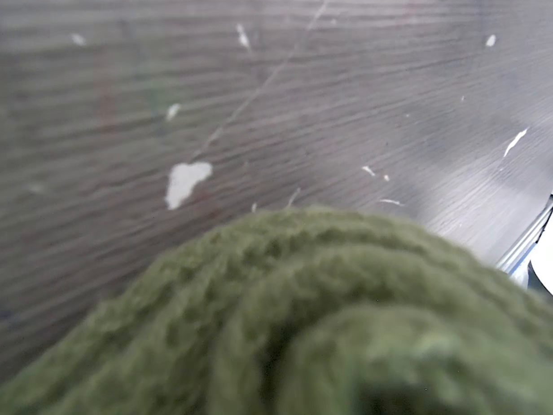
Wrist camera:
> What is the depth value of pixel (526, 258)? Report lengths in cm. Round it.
51
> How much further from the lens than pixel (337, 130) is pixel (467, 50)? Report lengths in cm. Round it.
3
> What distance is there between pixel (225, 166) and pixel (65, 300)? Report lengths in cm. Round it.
4
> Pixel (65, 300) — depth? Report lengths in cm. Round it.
5
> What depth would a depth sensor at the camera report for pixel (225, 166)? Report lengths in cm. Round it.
6
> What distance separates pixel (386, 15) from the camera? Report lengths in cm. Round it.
8
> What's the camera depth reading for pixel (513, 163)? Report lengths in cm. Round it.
22
